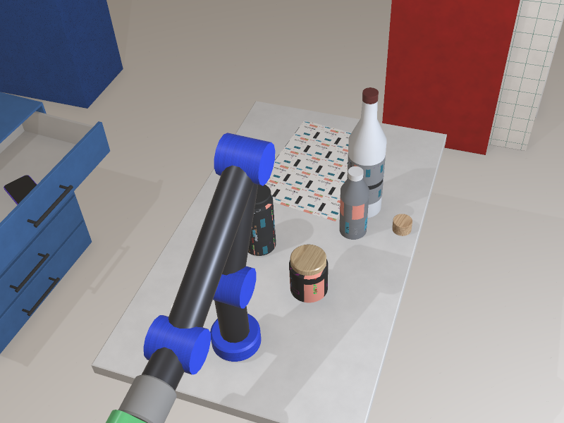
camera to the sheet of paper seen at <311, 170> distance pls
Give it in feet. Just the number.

5.2

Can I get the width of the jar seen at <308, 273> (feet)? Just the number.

0.2

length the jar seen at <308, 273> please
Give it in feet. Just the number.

0.4

